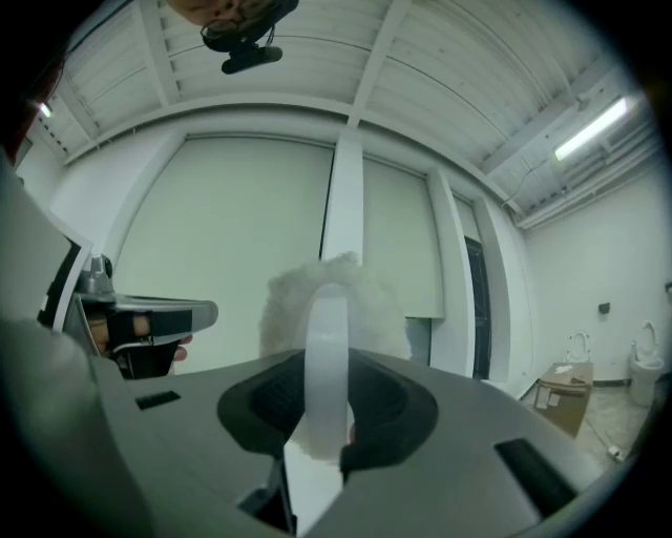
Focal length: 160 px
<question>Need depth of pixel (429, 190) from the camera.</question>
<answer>roughly 1.295 meters</answer>
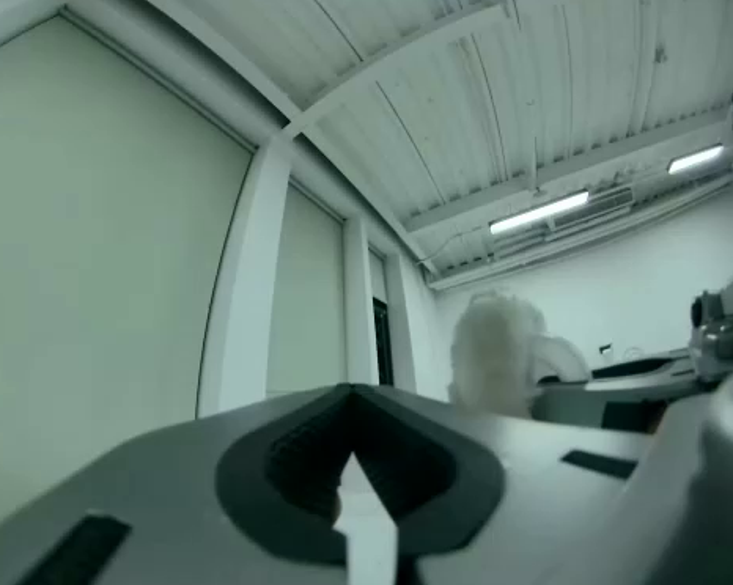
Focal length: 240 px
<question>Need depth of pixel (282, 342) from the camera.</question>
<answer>roughly 1.239 meters</answer>
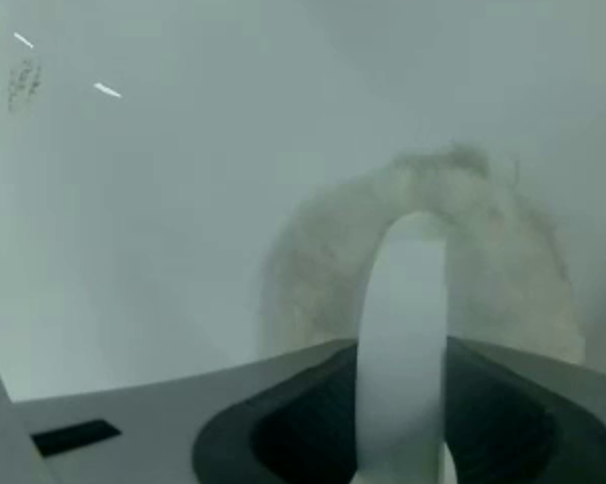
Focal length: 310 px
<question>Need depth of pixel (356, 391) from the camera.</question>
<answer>roughly 0.098 meters</answer>
